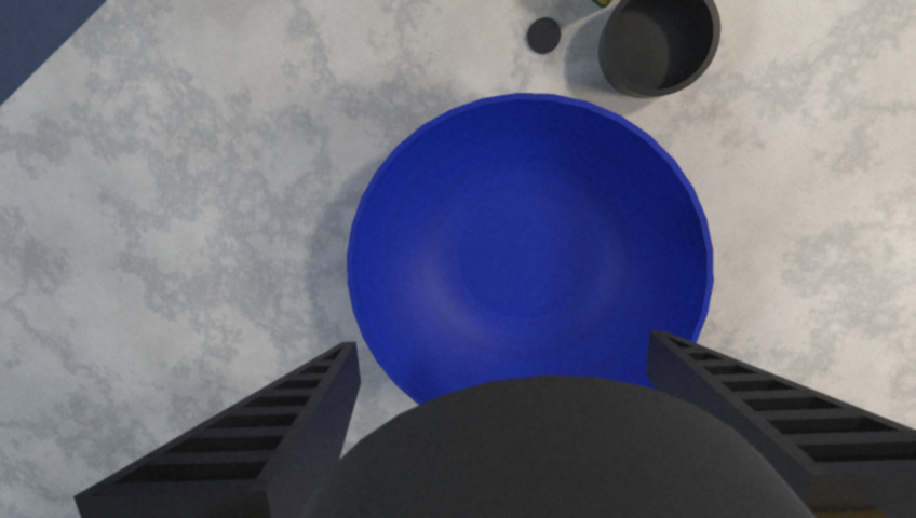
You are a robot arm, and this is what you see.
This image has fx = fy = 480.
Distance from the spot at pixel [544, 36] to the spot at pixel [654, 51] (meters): 0.059
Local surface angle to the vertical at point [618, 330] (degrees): 45
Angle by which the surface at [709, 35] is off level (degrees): 87
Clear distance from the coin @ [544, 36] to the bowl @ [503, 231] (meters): 0.048
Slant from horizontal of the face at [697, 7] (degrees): 89
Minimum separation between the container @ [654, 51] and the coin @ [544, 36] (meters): 0.021
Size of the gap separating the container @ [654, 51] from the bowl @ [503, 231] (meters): 0.027
